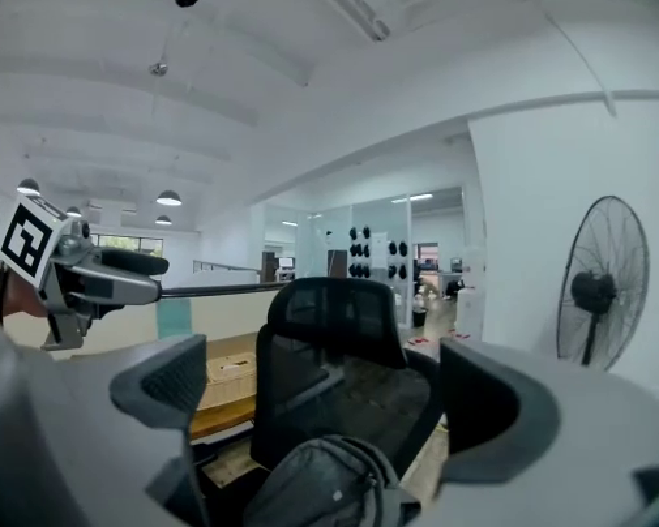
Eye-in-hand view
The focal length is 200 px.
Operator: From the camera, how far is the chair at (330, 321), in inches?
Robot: 18.1 inches.
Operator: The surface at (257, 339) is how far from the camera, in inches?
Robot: 22.9 inches.
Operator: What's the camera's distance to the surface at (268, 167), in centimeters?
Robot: 262.5 centimeters.
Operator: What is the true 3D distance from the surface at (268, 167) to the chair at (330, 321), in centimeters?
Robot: 282.5 centimeters.
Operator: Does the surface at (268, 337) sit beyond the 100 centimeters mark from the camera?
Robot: Nope.
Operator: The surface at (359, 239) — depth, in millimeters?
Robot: 3942 millimeters.
